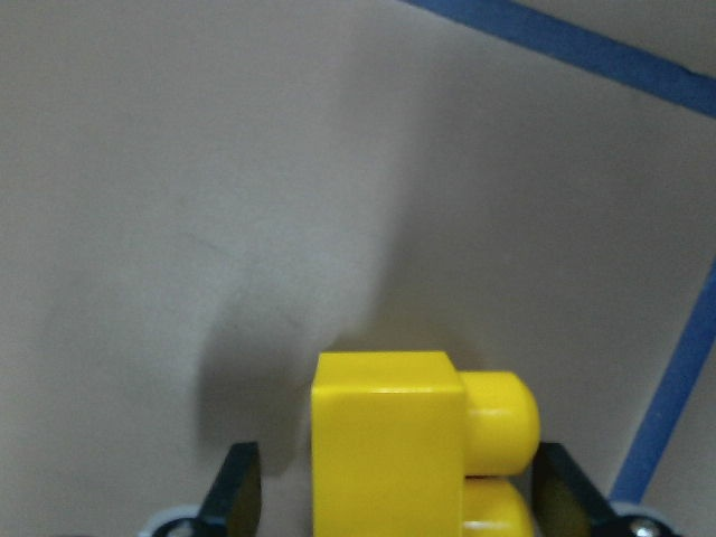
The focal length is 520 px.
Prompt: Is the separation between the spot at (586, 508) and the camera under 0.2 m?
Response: yes

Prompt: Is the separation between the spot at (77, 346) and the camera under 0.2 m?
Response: yes

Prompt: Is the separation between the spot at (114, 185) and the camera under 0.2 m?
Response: yes

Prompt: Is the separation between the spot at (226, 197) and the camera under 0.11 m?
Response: no

